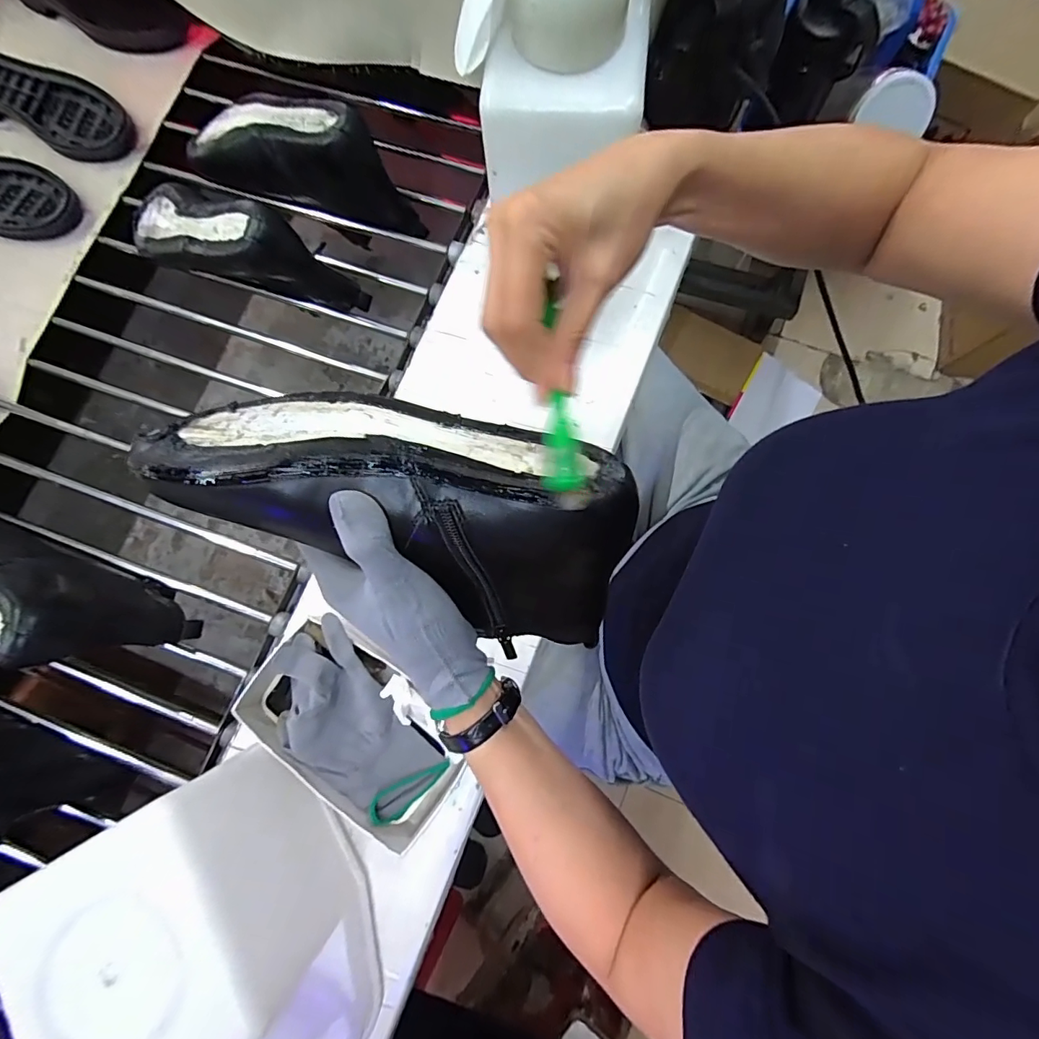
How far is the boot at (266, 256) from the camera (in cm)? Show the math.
Edges: (132, 235), (371, 298)
Real size ≈ 26.9 cm
Apparent size = √((371 − 132)² + (298 − 235)²) = 247 px
Focal length ≈ 490 px
Depth = focal length × real size / apparent size = 490 × 26.9 / 247 = 53.4 cm
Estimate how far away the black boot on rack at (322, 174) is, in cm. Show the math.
Edges: (187, 160), (425, 228)
Real size ≈ 28.5 cm
Apparent size = √((425 − 187)² + (228 − 160)²) = 248 px
Depth = focal length × real size / apparent size = 490 × 28.5 / 248 = 56.3 cm
